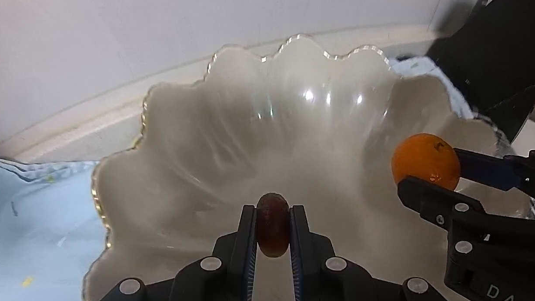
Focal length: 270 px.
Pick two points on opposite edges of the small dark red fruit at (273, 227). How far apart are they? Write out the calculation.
Real span ≈ 3.1 cm
Endpoints: (273, 192), (273, 257)
Apparent span = 257 − 192 = 65 px
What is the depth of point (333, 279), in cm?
6.9
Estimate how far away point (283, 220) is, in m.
0.116
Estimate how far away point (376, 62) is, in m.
0.210
